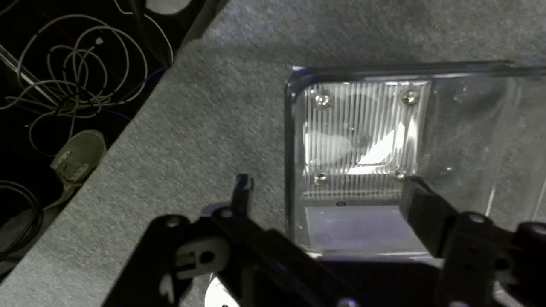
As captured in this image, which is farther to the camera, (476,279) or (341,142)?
(341,142)

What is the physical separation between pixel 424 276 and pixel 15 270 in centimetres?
33.2

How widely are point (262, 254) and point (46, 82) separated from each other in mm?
1067

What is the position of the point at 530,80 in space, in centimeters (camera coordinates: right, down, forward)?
(17.4, -5.0, 21.2)

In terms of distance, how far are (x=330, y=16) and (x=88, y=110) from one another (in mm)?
952

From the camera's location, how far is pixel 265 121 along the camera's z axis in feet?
0.728

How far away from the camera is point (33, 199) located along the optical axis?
0.979 metres

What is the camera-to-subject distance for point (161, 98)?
0.217 meters

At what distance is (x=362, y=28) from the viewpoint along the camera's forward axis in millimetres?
199

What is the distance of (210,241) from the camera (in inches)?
4.42

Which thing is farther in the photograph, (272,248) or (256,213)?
(256,213)

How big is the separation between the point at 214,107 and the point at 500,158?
21.5 cm

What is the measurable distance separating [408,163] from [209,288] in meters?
0.193

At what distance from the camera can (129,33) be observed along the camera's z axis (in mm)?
865

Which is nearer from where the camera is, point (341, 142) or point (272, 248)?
point (272, 248)

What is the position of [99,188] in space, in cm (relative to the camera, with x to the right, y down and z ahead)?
(-13.5, 2.6, 24.3)

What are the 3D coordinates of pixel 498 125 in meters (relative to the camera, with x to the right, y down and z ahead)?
(0.161, -0.021, 0.224)

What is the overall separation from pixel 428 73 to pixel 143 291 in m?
0.201

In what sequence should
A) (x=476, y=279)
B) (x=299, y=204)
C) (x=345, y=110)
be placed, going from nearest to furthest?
(x=476, y=279)
(x=345, y=110)
(x=299, y=204)

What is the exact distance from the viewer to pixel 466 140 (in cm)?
22.8

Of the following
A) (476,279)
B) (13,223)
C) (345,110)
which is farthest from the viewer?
(13,223)

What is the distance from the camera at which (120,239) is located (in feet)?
0.858

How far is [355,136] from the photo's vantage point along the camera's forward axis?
0.698 feet
